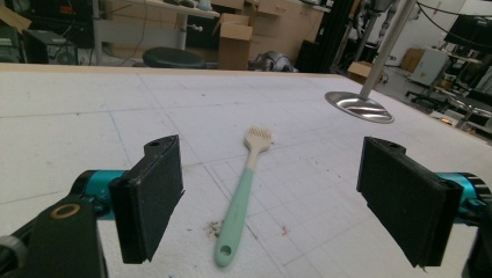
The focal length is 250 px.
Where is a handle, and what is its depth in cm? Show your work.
Location: (231, 231)
Endpoints: (226, 214), (244, 220)
Size in the image = √((244 - 226)² + (220 - 214)²) = 19 px
Real size ≈ 1.5 cm
Depth = focal length · real size / size in the image = 250 · 1.5 / 19 = 19.7 cm
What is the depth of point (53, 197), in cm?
18.0
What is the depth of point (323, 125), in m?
0.407
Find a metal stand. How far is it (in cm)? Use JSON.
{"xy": [354, 103], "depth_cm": 51.2}
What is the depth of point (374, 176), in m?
0.093
